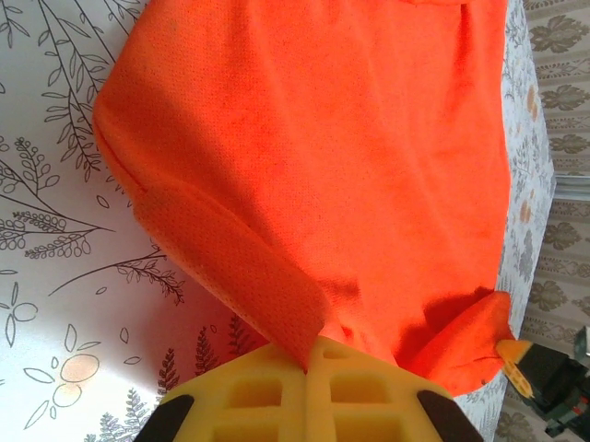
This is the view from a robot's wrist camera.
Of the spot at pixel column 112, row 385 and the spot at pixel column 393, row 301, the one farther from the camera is the spot at pixel column 393, row 301.
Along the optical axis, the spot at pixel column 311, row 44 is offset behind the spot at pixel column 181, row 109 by 1.9 in.
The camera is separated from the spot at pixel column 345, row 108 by 8.4 in.
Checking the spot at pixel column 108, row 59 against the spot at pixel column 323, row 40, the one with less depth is the spot at pixel column 108, row 59.
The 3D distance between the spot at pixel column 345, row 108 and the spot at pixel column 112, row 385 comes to 7.2 in.
